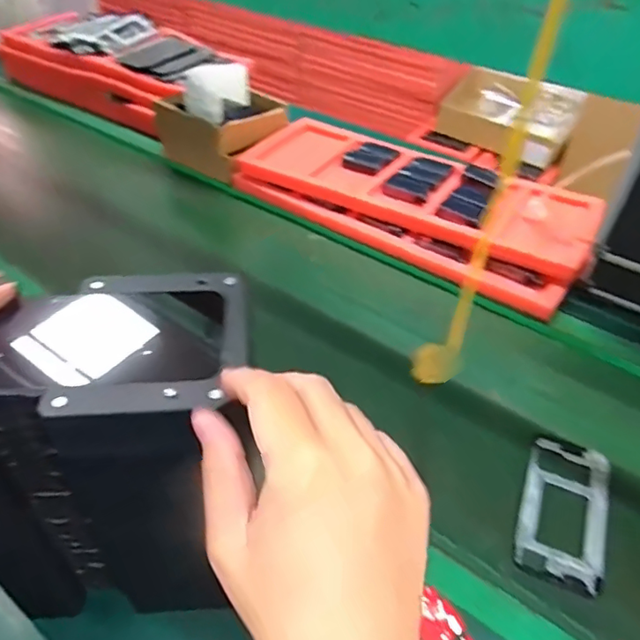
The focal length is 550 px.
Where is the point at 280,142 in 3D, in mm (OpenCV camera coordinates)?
(-71, -321, 996)

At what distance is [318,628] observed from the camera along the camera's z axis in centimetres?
20.9

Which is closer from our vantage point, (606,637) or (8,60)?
(606,637)

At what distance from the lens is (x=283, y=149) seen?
38.81 inches

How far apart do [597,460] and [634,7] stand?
48.8 centimetres

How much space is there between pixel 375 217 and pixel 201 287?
549mm

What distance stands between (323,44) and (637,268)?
5.533 ft

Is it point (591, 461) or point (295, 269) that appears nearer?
point (591, 461)

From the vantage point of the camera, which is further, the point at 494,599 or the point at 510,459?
the point at 510,459

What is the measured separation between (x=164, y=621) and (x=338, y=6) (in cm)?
45.3

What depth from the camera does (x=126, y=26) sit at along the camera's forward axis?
1222 mm

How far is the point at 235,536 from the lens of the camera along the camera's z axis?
22.4 centimetres

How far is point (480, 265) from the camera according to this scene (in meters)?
0.782

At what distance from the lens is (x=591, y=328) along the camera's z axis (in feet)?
2.395

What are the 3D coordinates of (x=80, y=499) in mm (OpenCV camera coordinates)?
(-154, 115, 354)

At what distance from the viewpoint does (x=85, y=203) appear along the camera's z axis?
1.087m

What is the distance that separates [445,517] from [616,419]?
0.275m

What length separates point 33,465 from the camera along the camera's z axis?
0.331 metres

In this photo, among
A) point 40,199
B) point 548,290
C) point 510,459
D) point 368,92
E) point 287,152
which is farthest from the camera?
point 368,92

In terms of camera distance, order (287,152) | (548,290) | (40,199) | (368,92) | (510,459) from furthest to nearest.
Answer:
(368,92) > (40,199) > (287,152) > (548,290) > (510,459)

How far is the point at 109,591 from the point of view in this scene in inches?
17.66

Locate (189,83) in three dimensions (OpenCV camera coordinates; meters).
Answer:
(-0.257, -0.465, 1.081)

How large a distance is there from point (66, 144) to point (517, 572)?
1.069 metres
